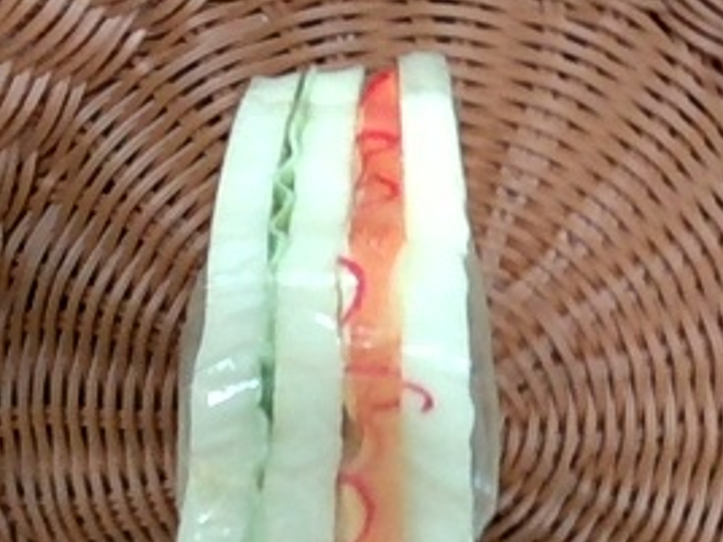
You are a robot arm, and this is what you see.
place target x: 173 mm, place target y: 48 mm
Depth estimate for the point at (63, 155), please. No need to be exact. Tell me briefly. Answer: Somewhere near 26 cm.
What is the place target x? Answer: The place target x is 173 mm.
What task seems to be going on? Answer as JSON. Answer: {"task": "unclear, possibly picking up or placing a wrapped sandwich"}
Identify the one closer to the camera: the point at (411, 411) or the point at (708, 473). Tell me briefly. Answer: It looks like the point at (411, 411) is nearer.
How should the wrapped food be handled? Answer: Grip it gently by its sides so the soft layers aren't squashed.
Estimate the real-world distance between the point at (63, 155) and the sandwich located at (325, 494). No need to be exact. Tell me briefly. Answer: Roughly 13 cm in a straight line.
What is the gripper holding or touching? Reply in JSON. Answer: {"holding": null, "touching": null, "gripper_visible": false}
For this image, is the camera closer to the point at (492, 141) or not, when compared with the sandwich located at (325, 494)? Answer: No.
